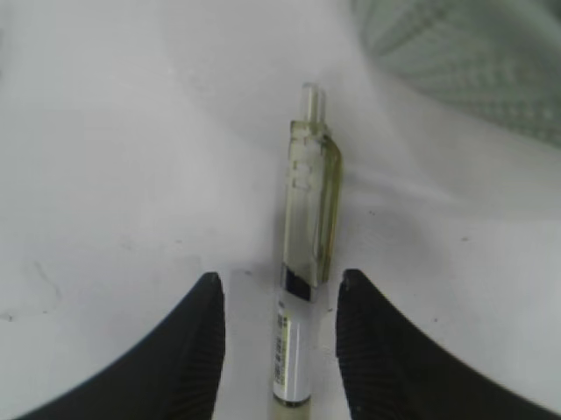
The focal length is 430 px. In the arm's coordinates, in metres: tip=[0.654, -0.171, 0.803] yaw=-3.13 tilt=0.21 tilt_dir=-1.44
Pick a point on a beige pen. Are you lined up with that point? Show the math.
Beige pen: at (307, 262)
Spot straight below the gripper: (277, 273)
Error right in the image: about 0.009 m
Error up in the image: about 0.003 m
Image right, in the arm's axes = (cos(yaw), sin(yaw)) = (cos(-3.13), sin(-3.13)) = (-1.000, -0.012)
Image up, in the arm's axes = (-sin(yaw), cos(yaw)) = (0.012, -1.000)
Move = error right * image right + error up * image up = 0.009 * (-1.000, -0.012) + 0.003 * (0.012, -1.000) = (-0.009, -0.003) m
Goal = tip + move = (0.654, -0.171) + (-0.009, -0.003) = (0.645, -0.174) m
Distance to move = sqrt((-0.009)^2 + (-0.003)^2) = 0.009 m
Lined up (within 0.02 m)? 0.009 < 0.02, so yes
